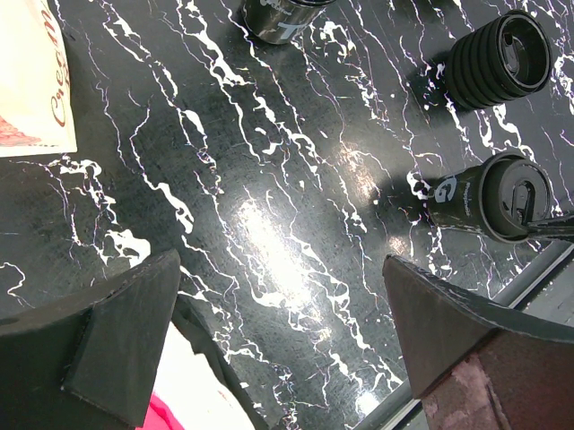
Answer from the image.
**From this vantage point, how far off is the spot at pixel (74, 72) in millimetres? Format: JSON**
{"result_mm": 298}

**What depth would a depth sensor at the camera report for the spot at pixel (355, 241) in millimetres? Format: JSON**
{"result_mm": 384}

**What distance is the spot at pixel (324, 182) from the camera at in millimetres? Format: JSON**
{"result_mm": 373}

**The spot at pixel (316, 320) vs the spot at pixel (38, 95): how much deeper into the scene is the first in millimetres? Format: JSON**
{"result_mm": 154}

